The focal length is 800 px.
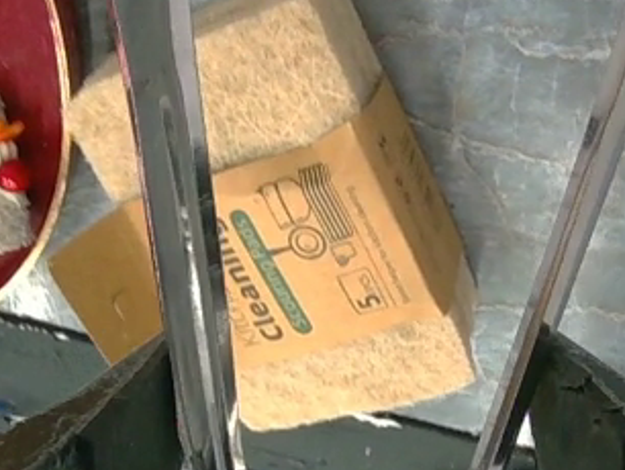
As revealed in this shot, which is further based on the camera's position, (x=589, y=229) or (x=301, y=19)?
(x=589, y=229)

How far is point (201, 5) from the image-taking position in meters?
0.294

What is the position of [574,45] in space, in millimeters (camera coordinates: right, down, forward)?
(89, -64, 266)

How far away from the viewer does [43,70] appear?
0.324 meters

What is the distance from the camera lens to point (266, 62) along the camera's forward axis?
0.248 meters

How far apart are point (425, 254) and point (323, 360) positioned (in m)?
0.059

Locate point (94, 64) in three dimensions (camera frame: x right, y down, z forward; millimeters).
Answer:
(-85, -67, 321)

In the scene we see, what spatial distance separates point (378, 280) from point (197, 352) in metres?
0.151

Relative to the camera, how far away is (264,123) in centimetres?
25.8

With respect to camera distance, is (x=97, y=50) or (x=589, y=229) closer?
(x=589, y=229)

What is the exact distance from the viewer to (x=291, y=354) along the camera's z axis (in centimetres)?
29.6

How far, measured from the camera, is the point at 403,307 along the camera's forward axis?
0.892 feet

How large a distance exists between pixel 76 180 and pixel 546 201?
19.7 cm

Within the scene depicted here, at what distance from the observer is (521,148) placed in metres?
0.289

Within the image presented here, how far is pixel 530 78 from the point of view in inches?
10.87

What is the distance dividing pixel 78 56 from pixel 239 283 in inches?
4.34

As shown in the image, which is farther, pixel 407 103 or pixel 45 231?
pixel 45 231

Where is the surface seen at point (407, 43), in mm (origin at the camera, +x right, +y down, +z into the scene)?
(34, -68, 283)

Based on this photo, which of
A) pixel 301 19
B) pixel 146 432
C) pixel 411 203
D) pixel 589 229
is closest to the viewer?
pixel 146 432

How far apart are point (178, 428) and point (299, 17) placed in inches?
5.59

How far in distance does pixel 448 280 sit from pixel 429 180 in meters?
0.038

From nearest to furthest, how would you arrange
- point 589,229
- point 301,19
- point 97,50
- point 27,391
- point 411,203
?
point 301,19 → point 411,203 → point 589,229 → point 97,50 → point 27,391

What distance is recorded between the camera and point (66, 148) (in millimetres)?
311
